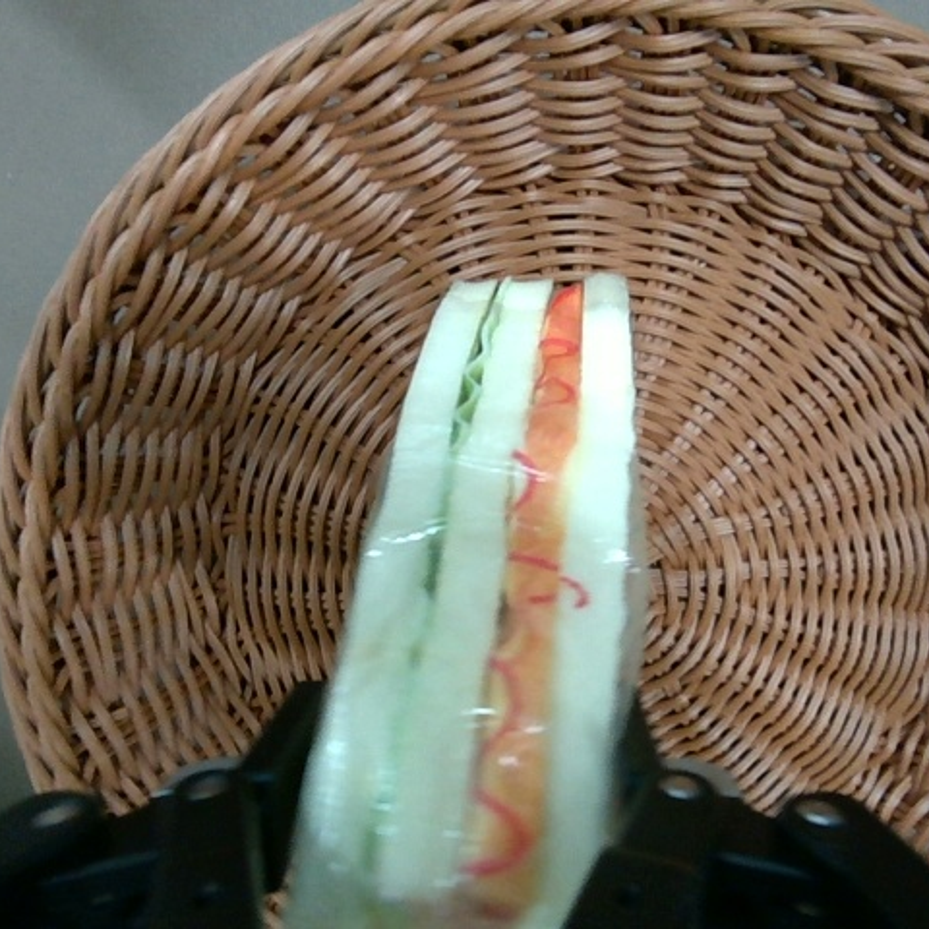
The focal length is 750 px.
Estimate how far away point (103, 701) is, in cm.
19.6
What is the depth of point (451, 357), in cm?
17.6
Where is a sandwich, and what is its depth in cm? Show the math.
Location: (492, 620)
Opposite edges: (354, 591), (641, 623)
Span in pixels = sqrt((641 - 354)**2 + (623 - 591)**2) = 289 px
Actual span ~ 5.6 cm
Depth = focal length * actual span / span in pixels = 750 * 5.6 / 289 = 14.5 cm
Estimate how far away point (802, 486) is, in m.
0.212
